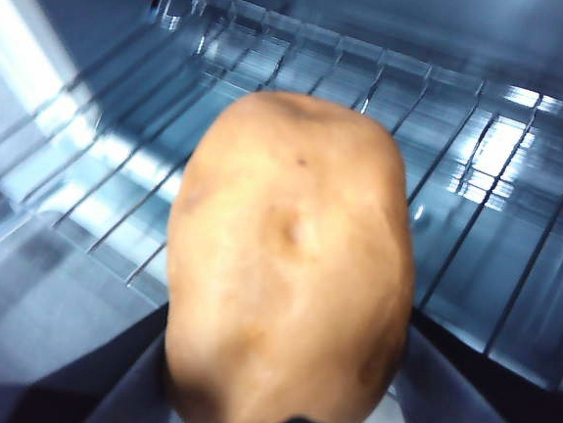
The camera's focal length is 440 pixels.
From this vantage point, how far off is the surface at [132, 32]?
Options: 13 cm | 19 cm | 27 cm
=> 27 cm
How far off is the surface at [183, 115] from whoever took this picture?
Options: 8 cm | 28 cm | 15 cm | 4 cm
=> 28 cm
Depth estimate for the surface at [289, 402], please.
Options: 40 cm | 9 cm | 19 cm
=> 9 cm
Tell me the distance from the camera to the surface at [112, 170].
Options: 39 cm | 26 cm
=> 26 cm
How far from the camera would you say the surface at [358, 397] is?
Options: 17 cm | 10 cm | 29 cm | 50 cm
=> 10 cm
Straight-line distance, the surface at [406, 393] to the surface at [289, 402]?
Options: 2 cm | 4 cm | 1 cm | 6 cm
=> 4 cm
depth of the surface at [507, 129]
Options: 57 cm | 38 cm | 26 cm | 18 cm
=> 26 cm
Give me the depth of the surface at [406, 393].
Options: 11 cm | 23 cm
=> 11 cm
